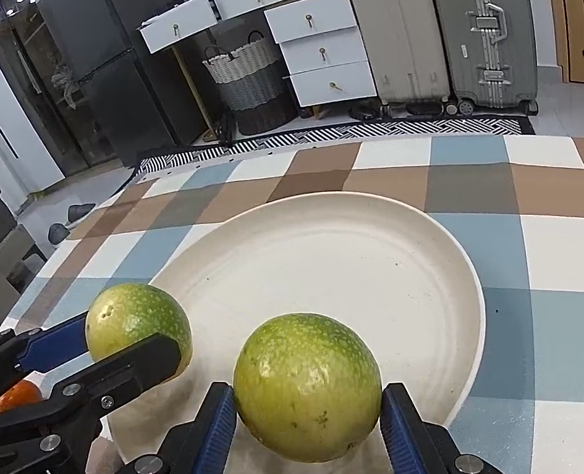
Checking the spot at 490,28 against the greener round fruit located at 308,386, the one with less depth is the greener round fruit located at 308,386.
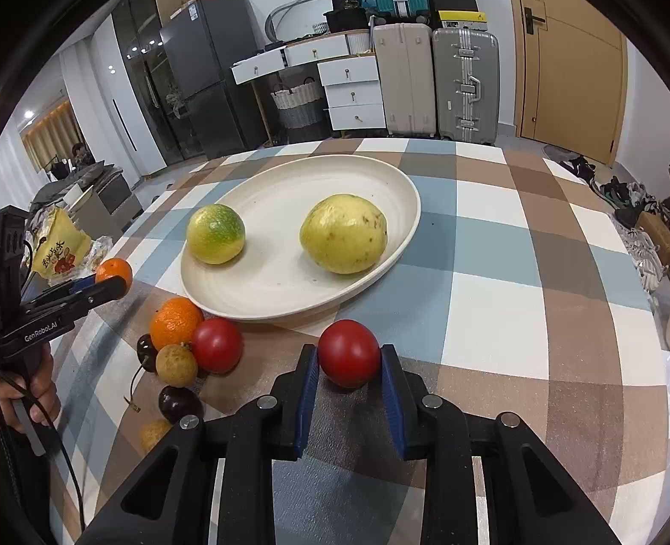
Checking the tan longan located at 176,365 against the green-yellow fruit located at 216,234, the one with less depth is the tan longan.
